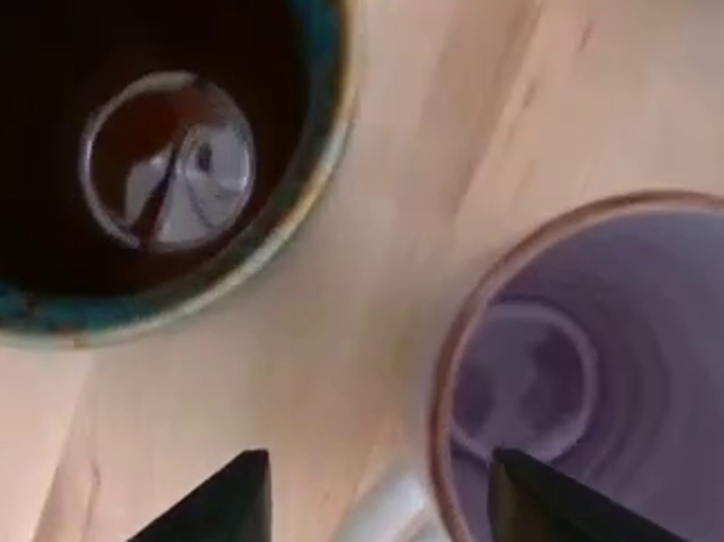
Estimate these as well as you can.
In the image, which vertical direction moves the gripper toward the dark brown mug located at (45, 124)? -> Up.
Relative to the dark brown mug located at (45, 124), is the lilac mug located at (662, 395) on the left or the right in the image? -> Right.
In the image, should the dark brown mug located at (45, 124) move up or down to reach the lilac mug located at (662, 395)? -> Down.
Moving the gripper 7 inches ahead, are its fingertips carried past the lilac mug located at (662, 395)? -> Yes.
